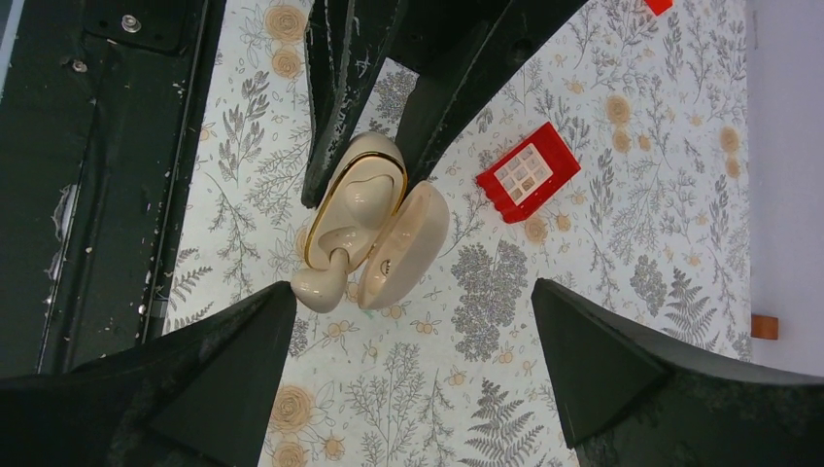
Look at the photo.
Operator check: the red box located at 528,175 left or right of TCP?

right

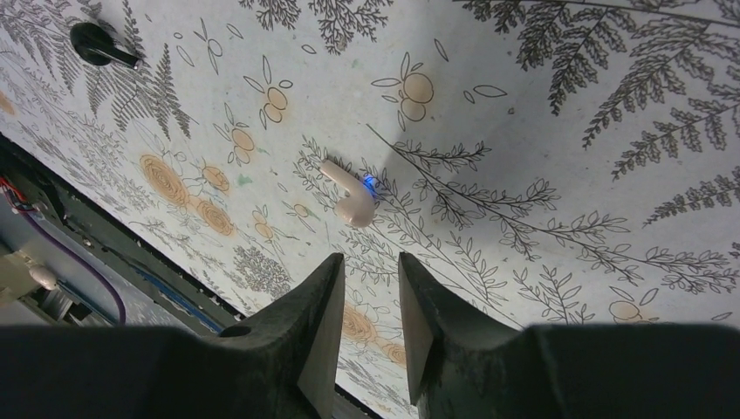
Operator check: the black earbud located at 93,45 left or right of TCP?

left

